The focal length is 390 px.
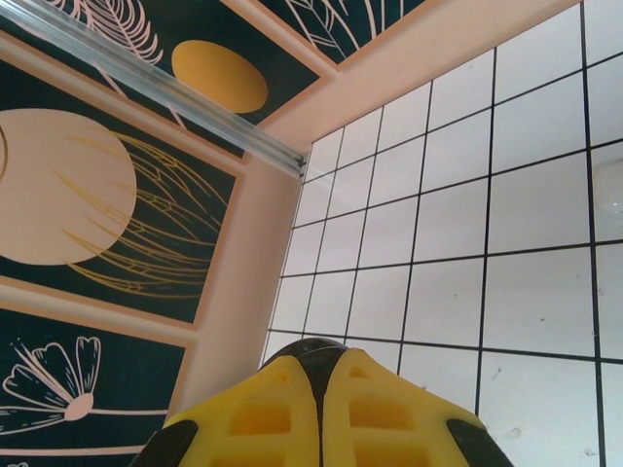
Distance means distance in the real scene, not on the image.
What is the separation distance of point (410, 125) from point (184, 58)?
0.40m

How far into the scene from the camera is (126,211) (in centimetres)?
66.1

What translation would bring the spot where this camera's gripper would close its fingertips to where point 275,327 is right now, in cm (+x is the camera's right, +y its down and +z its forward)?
(-6.5, 12.6, 59.4)

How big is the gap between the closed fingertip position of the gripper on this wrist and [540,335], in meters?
0.33

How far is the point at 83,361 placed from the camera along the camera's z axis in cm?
58.7

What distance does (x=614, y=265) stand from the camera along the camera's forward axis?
1.057ft

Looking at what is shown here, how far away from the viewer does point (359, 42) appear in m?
0.56

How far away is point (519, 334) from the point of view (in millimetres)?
362

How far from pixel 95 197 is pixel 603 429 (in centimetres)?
70.7

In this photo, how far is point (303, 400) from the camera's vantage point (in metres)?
0.07

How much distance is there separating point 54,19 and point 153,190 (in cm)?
30.4

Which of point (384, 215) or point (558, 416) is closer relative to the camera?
point (558, 416)

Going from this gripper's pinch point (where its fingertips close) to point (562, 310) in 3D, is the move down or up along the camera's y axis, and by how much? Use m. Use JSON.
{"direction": "down", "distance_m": 0.031}

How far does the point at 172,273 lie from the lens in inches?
27.24

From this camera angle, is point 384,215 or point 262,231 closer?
point 384,215

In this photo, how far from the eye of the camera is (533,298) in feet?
1.19

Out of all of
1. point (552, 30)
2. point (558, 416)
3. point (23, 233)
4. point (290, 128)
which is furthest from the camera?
point (290, 128)

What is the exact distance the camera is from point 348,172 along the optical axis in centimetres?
68.2

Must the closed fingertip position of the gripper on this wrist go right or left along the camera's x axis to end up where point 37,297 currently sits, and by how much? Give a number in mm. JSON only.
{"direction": "left", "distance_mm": 408}

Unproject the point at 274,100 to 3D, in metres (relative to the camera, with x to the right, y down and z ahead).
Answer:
(-0.068, -0.257, 0.721)

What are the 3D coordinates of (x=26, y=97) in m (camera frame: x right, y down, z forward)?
(-0.445, -0.219, 0.596)

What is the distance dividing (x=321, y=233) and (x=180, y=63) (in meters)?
0.39

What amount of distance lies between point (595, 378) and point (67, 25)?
33.09 inches

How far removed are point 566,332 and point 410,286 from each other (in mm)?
182

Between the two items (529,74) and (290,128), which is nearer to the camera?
(529,74)

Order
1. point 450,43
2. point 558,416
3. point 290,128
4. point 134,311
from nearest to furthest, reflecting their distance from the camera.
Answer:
point 558,416 → point 450,43 → point 134,311 → point 290,128

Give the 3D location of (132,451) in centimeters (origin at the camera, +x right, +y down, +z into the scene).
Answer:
(-28.4, 34.1, 60.6)
